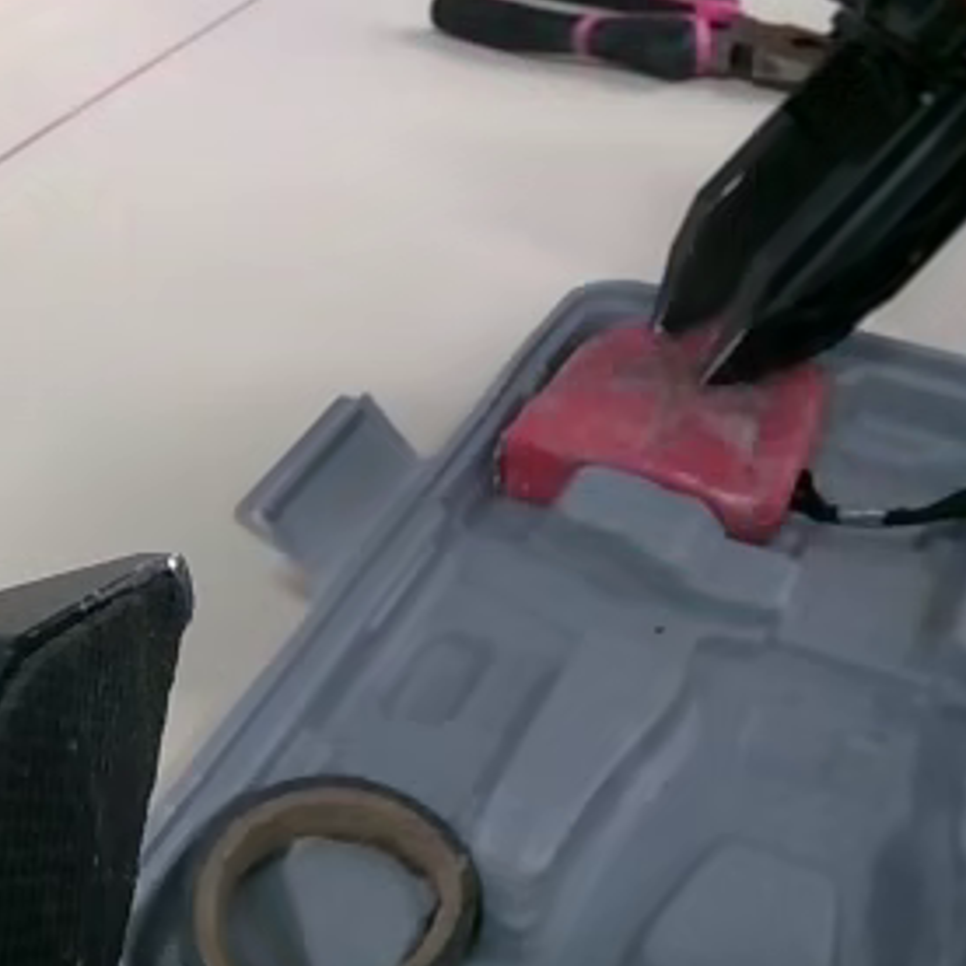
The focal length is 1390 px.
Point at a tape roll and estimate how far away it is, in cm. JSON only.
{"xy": [313, 810], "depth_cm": 21.7}
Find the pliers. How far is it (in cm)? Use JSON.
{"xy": [673, 33], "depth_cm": 45.5}
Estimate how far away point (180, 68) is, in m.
0.469
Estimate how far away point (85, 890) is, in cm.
8.1
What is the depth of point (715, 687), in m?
0.246
